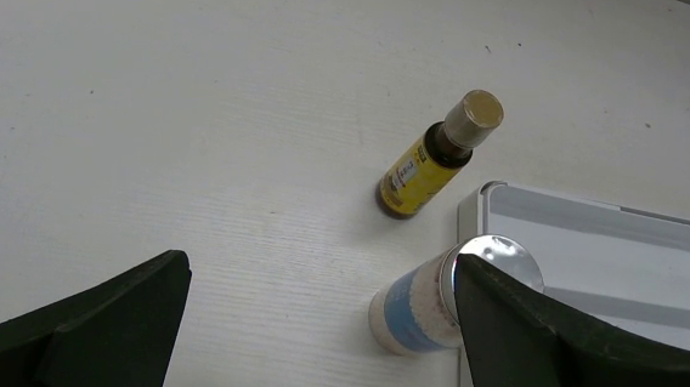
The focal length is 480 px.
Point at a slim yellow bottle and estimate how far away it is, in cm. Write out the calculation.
Position in the image: (440, 153)
Edges: (422, 137), (457, 172)
Apparent span = sqrt((457 - 422)^2 + (172 - 137)^2) = 49 px
Actual span: about 3.5 cm
Depth = focal length * actual span / apparent span = 480 * 3.5 / 49 = 34.3 cm
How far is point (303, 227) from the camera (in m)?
0.40
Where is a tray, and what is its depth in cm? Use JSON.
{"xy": [651, 274], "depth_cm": 45.9}
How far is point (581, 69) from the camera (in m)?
0.54
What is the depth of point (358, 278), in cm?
39.4
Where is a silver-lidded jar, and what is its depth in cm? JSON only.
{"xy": [413, 313], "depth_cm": 29.7}
